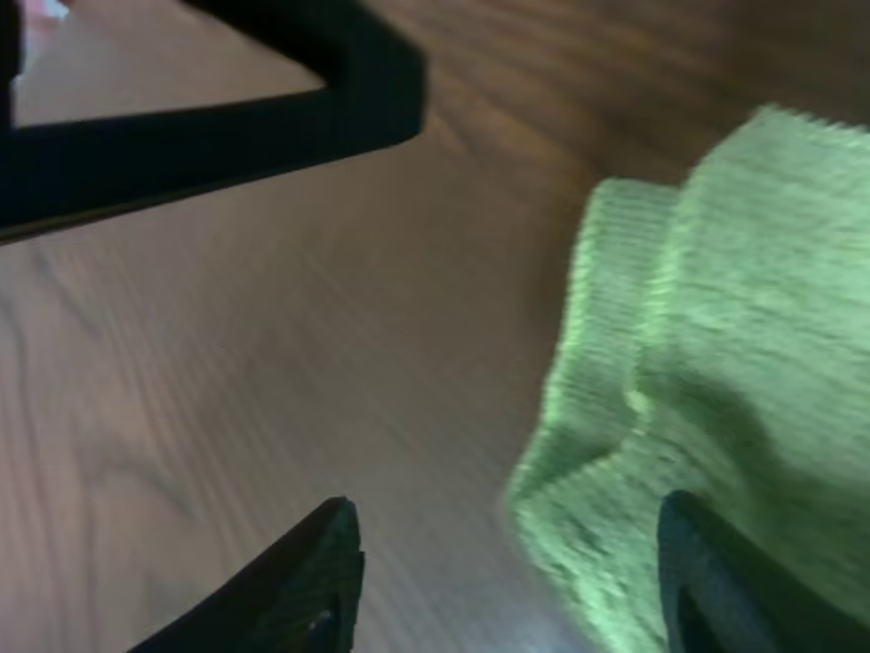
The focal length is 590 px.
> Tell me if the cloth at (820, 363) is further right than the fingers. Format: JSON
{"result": true}
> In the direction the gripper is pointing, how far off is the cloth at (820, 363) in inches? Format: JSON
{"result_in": 0.4}
